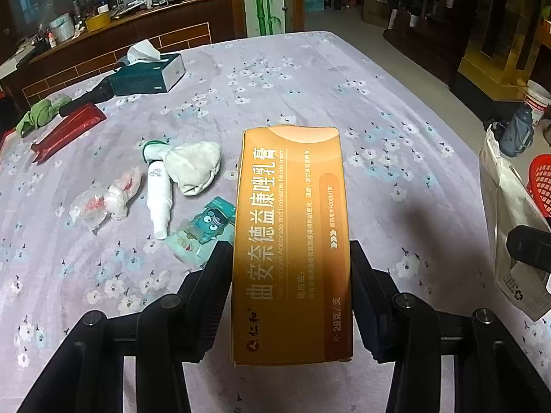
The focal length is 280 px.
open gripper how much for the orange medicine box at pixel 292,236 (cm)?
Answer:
4.6
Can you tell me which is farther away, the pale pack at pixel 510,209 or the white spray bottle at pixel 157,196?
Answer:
white spray bottle
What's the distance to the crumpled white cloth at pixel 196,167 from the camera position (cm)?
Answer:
28.5
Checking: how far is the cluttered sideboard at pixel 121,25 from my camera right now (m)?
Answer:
0.794
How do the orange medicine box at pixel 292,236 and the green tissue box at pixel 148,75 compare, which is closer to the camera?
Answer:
orange medicine box
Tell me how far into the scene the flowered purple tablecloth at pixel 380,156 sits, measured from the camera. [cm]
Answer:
34.2
